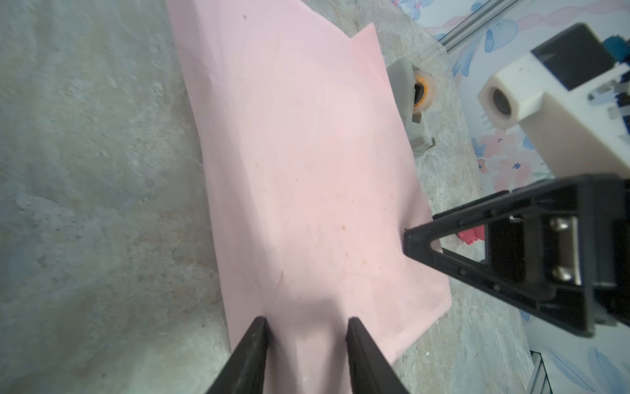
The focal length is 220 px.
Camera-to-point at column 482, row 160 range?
By my estimate, the point at column 482, row 160 is 54.8 centimeters from the camera.
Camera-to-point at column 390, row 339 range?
By my estimate, the point at column 390, row 339 is 12.2 centimeters from the camera.
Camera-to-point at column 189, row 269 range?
By my estimate, the point at column 189, row 269 is 13.4 centimeters from the camera.
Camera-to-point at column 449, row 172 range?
By my estimate, the point at column 449, row 172 is 40.5 centimeters from the camera.
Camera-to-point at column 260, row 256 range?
By my estimate, the point at column 260, row 256 is 9.2 centimeters from the camera.
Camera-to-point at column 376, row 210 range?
By my estimate, the point at column 376, row 210 is 13.7 centimeters from the camera.
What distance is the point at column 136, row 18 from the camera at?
The depth of the point at column 136, row 18 is 14.6 centimeters.
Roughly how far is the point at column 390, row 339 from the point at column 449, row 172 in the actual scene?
In the real scene, the point at column 390, row 339 and the point at column 449, row 172 are separated by 37.2 centimeters, point to point.
